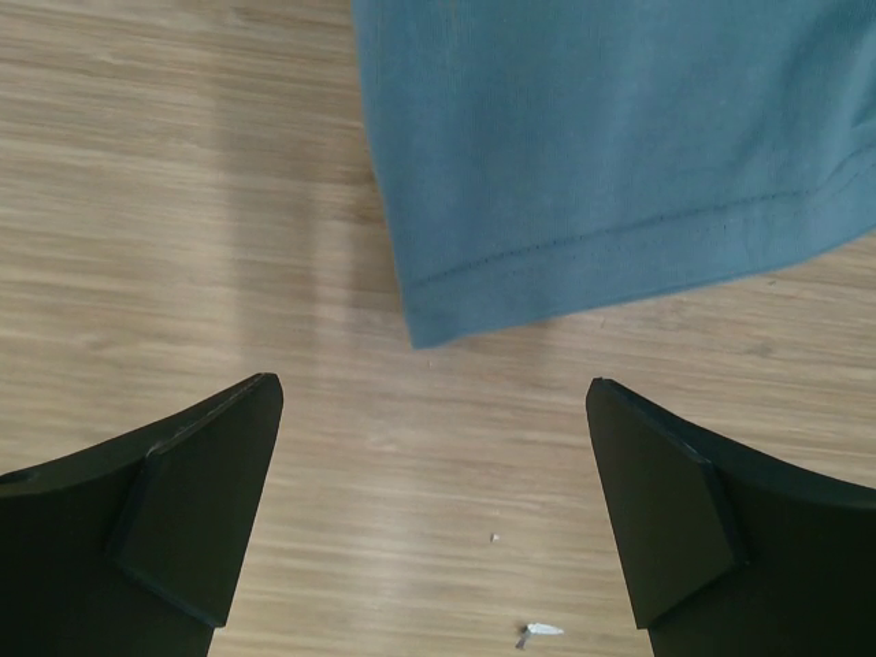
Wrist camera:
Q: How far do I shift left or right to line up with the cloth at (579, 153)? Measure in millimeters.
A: 44 millimeters right.
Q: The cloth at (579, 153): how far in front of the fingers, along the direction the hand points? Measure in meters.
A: 0.058 meters.
